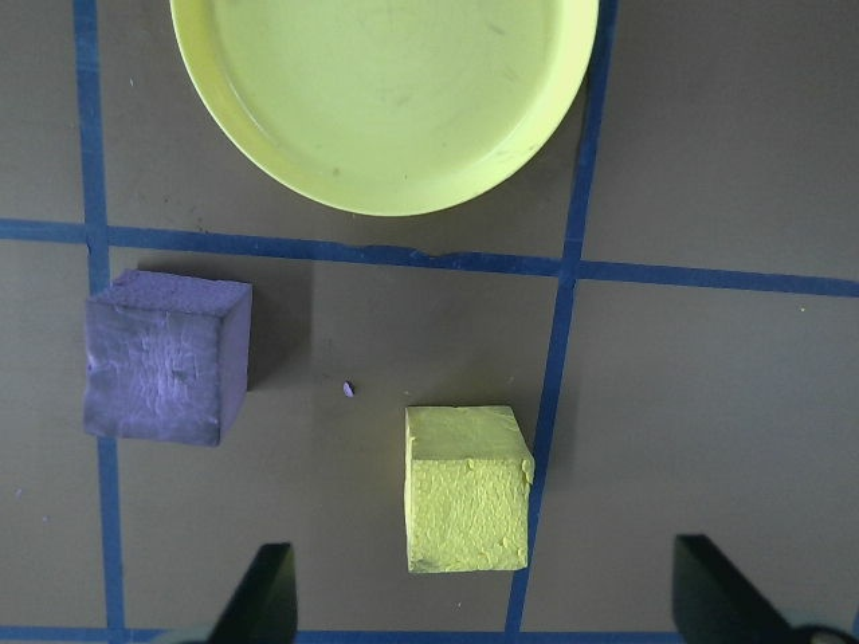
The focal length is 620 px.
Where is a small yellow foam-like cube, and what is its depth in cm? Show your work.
Location: (467, 490)
Edge pixels: (469, 407), (469, 570)
Size in pixels = 570 − 407 = 163 px
True size ≈ 8.3 cm
Depth = focal length × true size ÷ size in pixels = 620 × 8.3 ÷ 163 = 31.6 cm
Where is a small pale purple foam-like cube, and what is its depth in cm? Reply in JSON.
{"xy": [164, 356], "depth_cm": 26.3}
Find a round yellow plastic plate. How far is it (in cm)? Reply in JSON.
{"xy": [385, 94], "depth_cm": 29.4}
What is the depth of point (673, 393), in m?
0.356
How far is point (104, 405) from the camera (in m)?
0.266
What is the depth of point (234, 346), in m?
0.289
